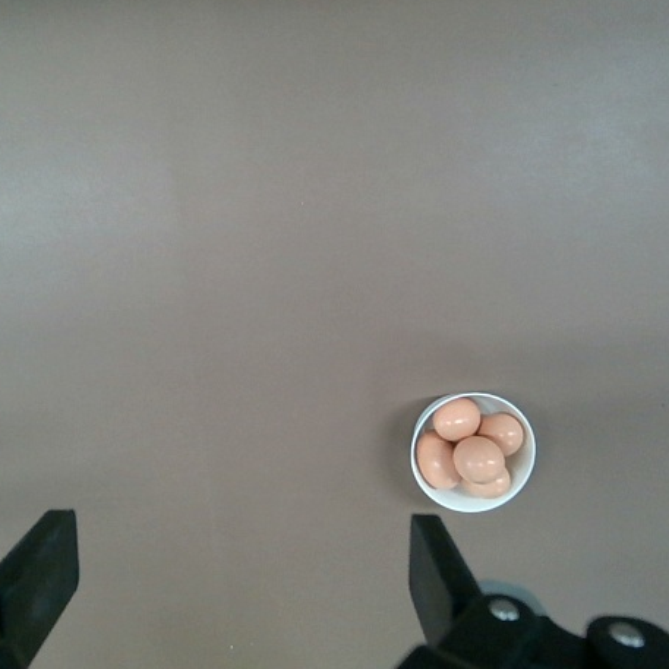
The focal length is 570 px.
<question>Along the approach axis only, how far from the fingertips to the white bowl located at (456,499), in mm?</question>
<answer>Something like 360 millimetres.</answer>
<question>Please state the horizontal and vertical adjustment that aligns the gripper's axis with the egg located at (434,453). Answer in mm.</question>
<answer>To line the gripper up with the egg located at (434,453) in its own frame, it should move 155 millimetres to the right and 110 millimetres down.</answer>
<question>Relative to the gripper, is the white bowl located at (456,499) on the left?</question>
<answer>No.</answer>
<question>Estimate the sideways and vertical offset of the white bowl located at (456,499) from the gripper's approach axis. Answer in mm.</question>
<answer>The gripper should go 177 millimetres to the right and 156 millimetres down.</answer>
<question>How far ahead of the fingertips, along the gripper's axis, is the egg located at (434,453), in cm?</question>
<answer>About 36.4 centimetres along the axis.</answer>
